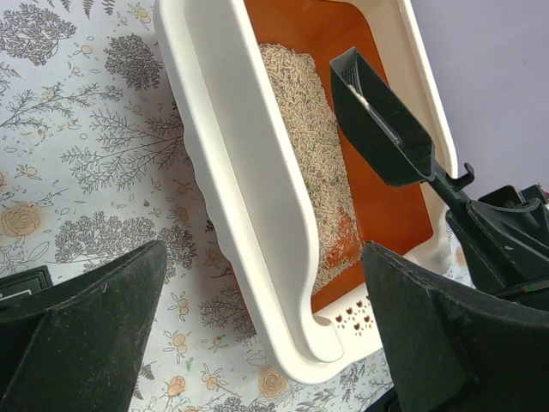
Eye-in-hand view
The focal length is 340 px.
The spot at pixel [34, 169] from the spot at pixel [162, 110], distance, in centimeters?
13.7

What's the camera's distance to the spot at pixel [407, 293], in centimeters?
10.3

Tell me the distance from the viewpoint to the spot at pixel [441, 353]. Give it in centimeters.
8.4

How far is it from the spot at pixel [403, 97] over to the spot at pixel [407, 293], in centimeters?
34.7

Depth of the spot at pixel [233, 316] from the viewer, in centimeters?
37.7

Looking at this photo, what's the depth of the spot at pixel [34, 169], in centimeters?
29.5

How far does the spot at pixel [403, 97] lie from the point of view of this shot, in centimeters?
39.1

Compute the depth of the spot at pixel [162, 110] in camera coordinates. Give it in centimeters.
36.7

